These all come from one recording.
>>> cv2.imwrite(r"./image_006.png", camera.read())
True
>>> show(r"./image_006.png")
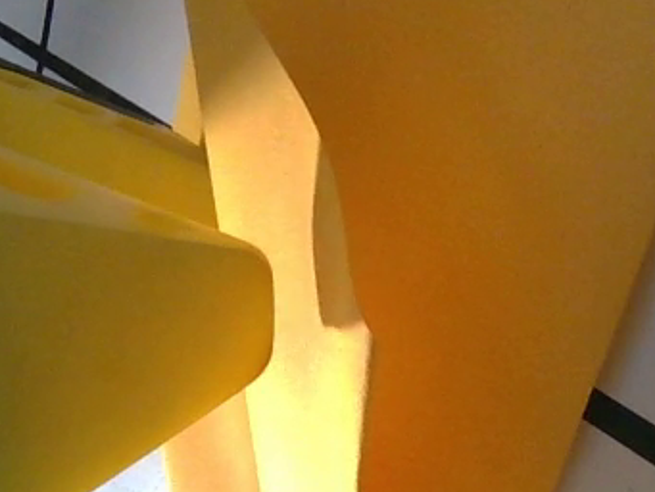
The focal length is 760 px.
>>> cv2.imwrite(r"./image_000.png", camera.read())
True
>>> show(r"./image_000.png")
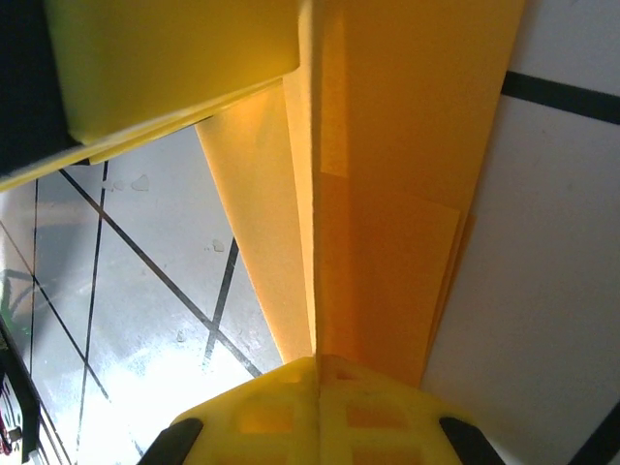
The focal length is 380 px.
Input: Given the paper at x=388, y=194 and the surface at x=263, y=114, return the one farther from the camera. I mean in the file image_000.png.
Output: From the camera's viewpoint, the farther of the paper at x=388, y=194 and the surface at x=263, y=114 is the surface at x=263, y=114.
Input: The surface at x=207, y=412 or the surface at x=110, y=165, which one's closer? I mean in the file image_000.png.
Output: Between the surface at x=110, y=165 and the surface at x=207, y=412, the one that comes first in depth is the surface at x=207, y=412.
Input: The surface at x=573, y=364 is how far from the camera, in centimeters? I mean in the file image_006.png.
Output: The distance between the camera and the surface at x=573, y=364 comes out to 8.7 centimetres.
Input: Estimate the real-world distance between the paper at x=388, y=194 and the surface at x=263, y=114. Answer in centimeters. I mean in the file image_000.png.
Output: The straight-line distance between the paper at x=388, y=194 and the surface at x=263, y=114 is 4.5 centimetres.
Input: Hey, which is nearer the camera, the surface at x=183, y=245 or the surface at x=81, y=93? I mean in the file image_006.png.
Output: Between the surface at x=183, y=245 and the surface at x=81, y=93, the one closer to the camera is the surface at x=183, y=245.
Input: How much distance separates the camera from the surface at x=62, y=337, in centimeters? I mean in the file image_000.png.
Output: The range from the camera to the surface at x=62, y=337 is 25.4 centimetres.
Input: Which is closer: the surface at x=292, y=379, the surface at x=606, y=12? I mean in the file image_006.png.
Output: From the camera's viewpoint, the closer of the surface at x=292, y=379 and the surface at x=606, y=12 is the surface at x=606, y=12.
